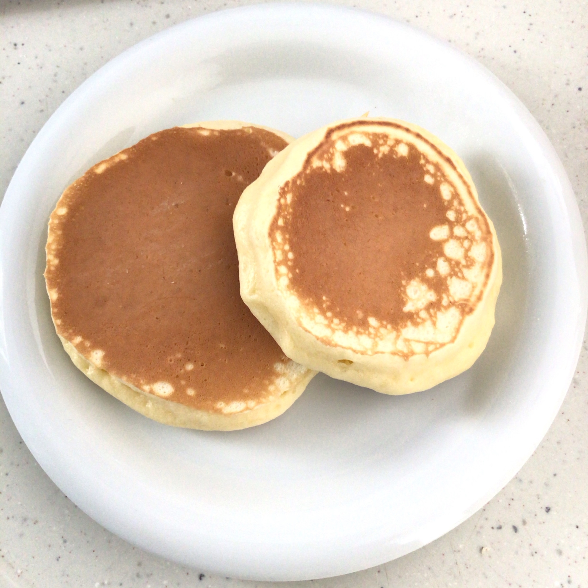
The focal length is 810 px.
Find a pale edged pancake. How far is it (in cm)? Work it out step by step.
Location: (169, 281)
Endpoints: (143, 140), (195, 427)
Size in the image = √((195 − 143)² + (427 − 140)²) = 292 px
True size ≈ 10.8 cm
Depth = focal length × true size / size in the image = 810 × 10.8 / 292 = 30.0 cm
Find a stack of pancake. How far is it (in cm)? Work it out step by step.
Location: (295, 277)
Endpoints: (48, 287), (497, 248)
Size in the image = √((497 − 48)² + (287 − 248)²) = 451 px
True size ≈ 16.6 cm
Depth = focal length × true size / size in the image = 810 × 16.6 / 451 = 29.8 cm
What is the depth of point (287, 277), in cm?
28.9
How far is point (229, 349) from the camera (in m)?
0.301
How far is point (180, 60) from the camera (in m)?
0.331
